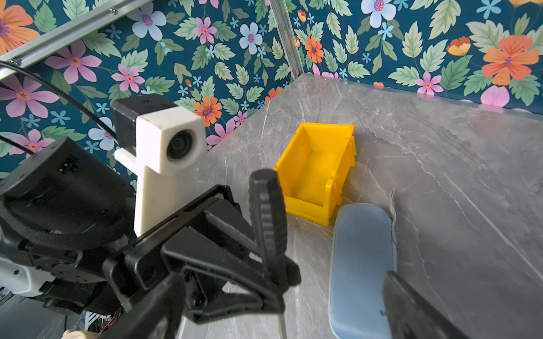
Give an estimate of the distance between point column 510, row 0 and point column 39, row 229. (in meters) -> 0.613 m
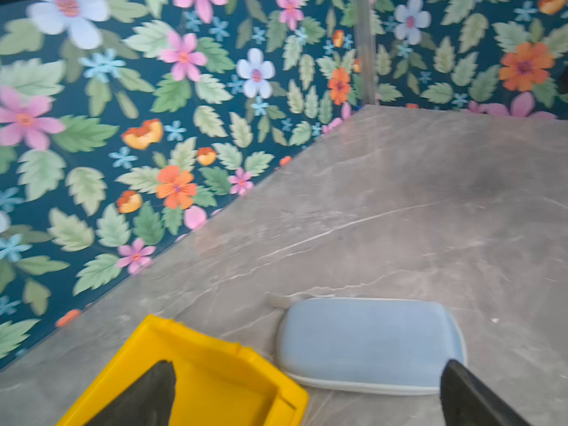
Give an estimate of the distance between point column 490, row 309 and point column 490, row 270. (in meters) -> 0.052 m
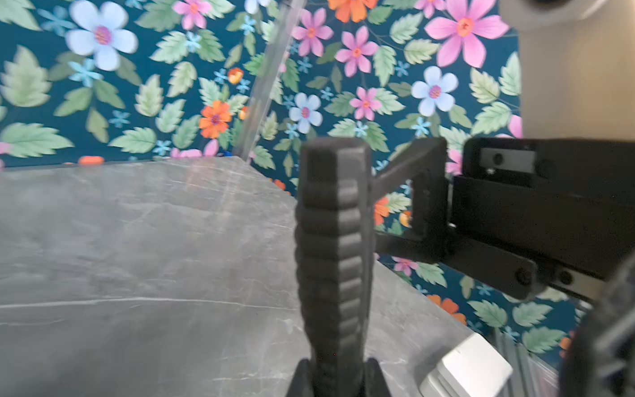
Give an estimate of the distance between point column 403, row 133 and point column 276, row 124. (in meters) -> 0.317 m
